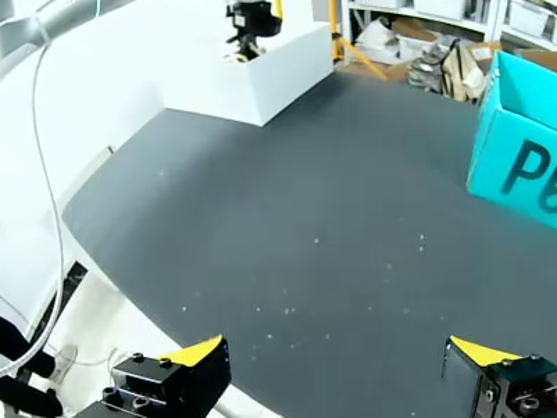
The distance between the lens and point (124, 117) is 1.259 meters.
In camera coordinates, point (259, 102) has a depth of 0.545 meters.
Measured from the camera, the farther of point (109, 134) and point (364, 264) is point (109, 134).
Measured from the camera, point (416, 54) is 1.932 meters away.
Point (370, 268) lies at roughly 0.335 meters from the camera.
The photo places point (513, 103) at a depth of 0.437 meters.
